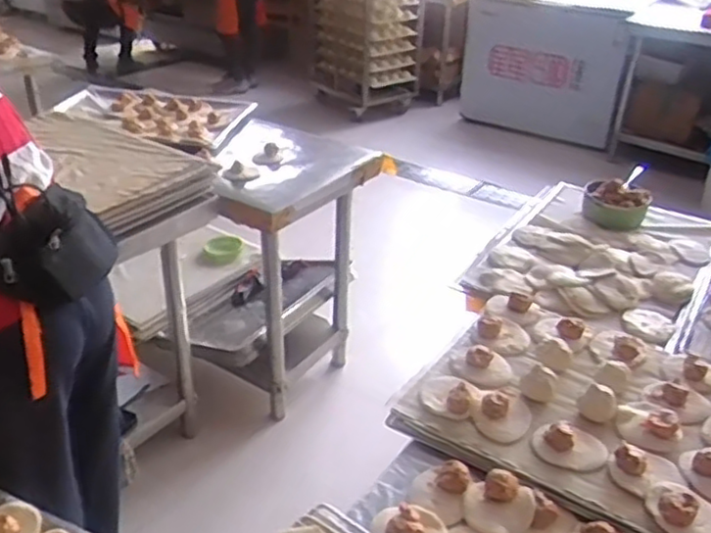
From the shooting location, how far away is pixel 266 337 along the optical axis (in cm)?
206.0

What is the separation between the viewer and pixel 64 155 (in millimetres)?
1754

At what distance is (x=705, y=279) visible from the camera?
1.346 metres

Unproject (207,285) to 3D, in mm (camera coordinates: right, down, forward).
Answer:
(-538, 69, 2528)

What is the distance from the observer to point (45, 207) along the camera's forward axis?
41.12 inches

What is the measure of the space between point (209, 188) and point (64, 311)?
69.0 cm

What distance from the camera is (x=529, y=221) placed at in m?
1.602

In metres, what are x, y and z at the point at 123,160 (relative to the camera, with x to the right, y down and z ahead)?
(-0.574, -0.263, 1.728)

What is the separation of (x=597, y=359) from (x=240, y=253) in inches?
65.15

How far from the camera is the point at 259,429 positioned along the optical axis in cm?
212.9

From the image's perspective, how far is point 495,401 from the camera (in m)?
1.026

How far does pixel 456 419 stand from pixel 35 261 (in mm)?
660

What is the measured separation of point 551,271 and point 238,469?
3.783 ft

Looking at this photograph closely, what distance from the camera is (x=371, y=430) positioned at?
80.42 inches

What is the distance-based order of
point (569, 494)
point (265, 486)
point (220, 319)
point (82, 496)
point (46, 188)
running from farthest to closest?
point (220, 319)
point (265, 486)
point (82, 496)
point (46, 188)
point (569, 494)

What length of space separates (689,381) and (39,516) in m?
0.991

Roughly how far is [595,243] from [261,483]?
1.163 m

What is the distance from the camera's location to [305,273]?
2455 millimetres

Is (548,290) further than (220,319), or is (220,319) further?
(220,319)

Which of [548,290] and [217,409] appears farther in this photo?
[217,409]

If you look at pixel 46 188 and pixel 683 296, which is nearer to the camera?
pixel 46 188

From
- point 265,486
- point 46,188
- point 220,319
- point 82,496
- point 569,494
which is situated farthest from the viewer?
point 220,319

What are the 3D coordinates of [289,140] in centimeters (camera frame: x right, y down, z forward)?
(-22.1, -42.1, 233.2)
